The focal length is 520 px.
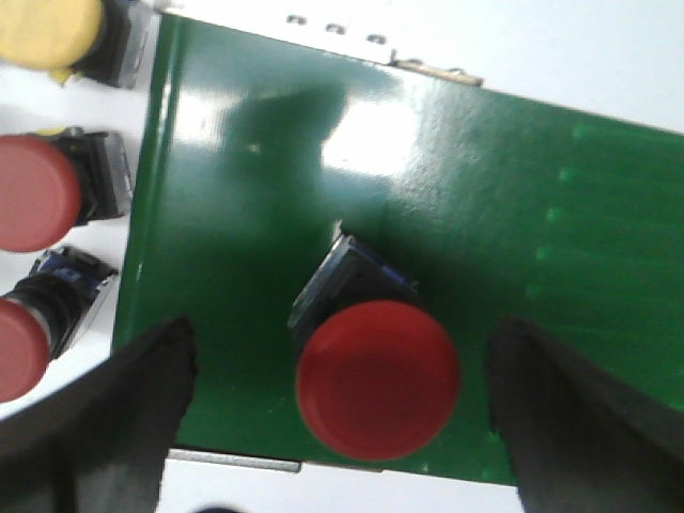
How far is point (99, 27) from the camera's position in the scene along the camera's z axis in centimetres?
16.8

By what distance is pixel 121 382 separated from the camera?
83mm

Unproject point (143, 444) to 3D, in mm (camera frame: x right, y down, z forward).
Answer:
(-34, 36, 91)

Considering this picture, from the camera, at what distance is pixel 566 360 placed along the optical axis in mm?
88

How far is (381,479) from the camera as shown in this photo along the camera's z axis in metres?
0.29

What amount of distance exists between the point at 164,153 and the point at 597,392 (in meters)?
0.15

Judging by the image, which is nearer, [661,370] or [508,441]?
[508,441]

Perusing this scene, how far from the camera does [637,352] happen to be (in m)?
0.21

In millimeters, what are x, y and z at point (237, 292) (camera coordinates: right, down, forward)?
(-38, 21, 189)

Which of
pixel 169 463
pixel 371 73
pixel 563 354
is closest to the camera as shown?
pixel 563 354

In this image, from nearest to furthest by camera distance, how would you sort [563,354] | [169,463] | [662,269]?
[563,354] < [662,269] < [169,463]

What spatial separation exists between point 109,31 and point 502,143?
149 millimetres

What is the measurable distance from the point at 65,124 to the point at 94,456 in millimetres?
197

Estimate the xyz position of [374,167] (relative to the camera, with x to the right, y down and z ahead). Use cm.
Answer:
(1.1, -2.3, 18.4)

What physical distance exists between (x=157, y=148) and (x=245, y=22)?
5.0cm

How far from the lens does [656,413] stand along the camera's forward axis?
73mm

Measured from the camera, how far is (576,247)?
0.645 feet

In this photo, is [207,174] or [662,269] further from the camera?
[662,269]

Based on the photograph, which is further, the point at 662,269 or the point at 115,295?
the point at 115,295

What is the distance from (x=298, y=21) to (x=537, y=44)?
12.8 centimetres

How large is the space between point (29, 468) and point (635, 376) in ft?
0.70

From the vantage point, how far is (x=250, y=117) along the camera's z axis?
177mm

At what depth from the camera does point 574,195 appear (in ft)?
0.63
